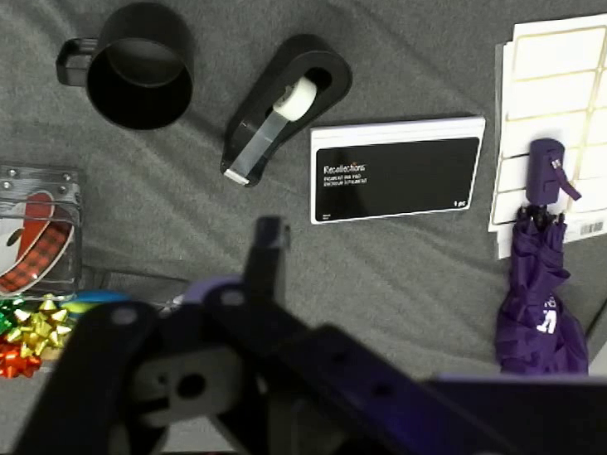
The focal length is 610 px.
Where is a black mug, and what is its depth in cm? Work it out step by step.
Location: (128, 64)
Edge pixels: (89, 100), (191, 37)
Size in the image = sqrt((191 - 89)**2 + (100 - 37)**2) = 120 px
True size ~ 10.3 cm
Distance = focal length * true size / size in the image = 610 * 10.3 / 120 = 52.4 cm
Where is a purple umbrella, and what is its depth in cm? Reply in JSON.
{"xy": [541, 346], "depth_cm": 86.1}
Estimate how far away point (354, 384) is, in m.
0.086
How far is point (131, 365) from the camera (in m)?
0.096
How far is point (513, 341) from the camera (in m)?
0.865
